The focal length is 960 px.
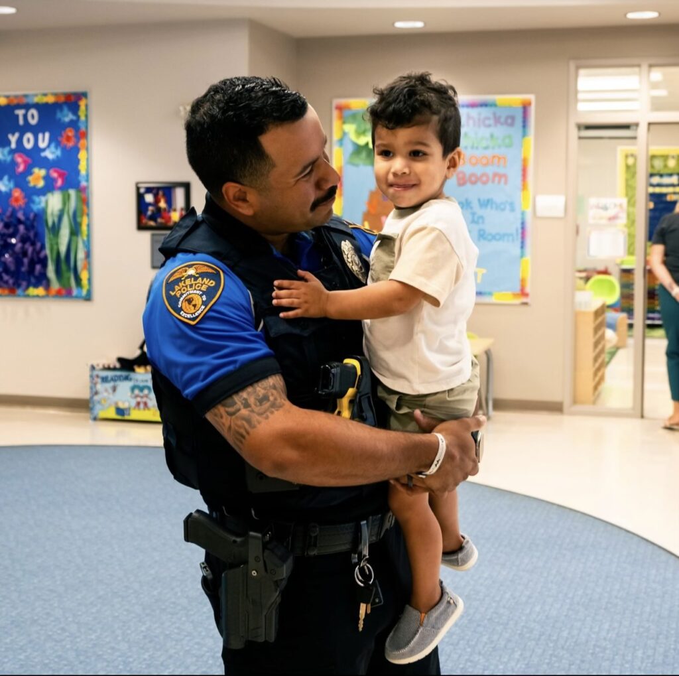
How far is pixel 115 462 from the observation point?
220 inches

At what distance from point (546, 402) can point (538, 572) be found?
3.49 metres

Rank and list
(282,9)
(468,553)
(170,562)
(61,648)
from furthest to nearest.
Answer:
(282,9) > (170,562) > (61,648) > (468,553)

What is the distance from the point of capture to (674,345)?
6.53m

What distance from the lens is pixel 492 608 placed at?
3.50 m

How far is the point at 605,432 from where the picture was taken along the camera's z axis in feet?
21.5

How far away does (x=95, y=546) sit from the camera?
4098 millimetres

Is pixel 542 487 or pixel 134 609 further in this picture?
pixel 542 487

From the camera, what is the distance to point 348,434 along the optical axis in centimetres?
146

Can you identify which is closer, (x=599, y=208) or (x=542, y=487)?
(x=542, y=487)

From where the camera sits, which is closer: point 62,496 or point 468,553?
point 468,553

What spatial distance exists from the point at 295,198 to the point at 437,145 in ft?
1.75

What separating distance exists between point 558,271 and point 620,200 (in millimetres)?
697

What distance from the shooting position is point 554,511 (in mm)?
4695

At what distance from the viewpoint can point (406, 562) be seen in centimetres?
188

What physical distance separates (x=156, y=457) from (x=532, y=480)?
219cm

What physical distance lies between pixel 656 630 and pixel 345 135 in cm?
494

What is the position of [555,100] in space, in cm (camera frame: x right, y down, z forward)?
(157, -173, 701)

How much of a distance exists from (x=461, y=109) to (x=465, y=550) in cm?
537

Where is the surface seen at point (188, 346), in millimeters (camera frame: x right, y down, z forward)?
(-230, 13, 1465)

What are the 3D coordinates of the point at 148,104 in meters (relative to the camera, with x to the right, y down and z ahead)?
(-1.35, -1.65, 6.80)

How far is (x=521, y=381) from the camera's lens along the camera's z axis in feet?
23.8

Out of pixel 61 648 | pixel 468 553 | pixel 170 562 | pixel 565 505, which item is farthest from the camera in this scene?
pixel 565 505
